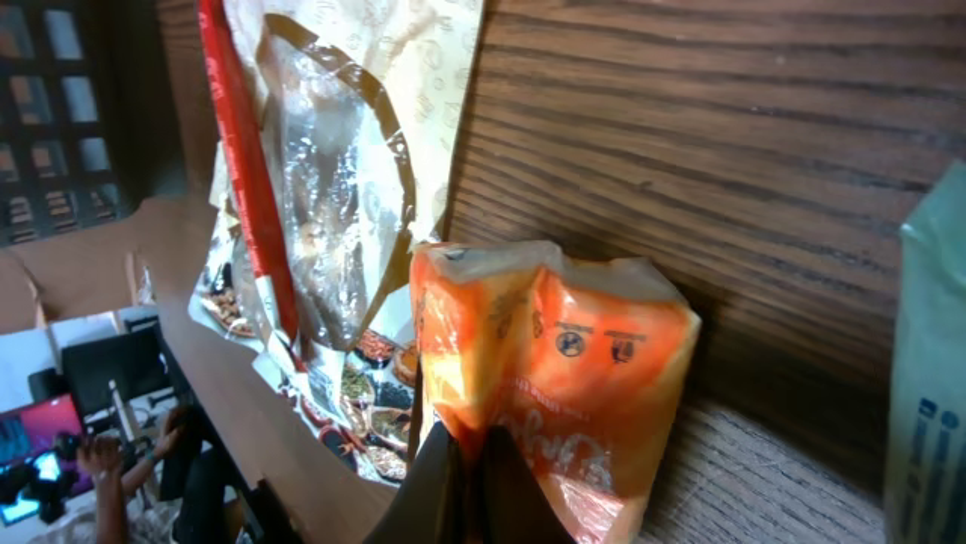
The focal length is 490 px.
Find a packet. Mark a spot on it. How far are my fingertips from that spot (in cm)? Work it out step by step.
Where the fingertips would meet: at (477, 450), depth ≈ 9.5 cm
Packet: at (559, 334), depth ≈ 8.7 cm
Ahead = object depth - fingertip depth = 8.7 - 9.5 = -0.8 cm
Right of the fingertips ≈ 1.4 cm
Down from the fingertips ≈ -2.3 cm
Straight-line distance = √(ahead² + right² + down²) = √((-0.8)² + 1.4² + (-2.3)²) = 2.8 cm
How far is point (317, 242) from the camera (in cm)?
14.9
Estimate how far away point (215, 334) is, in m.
0.426
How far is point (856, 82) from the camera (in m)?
0.067
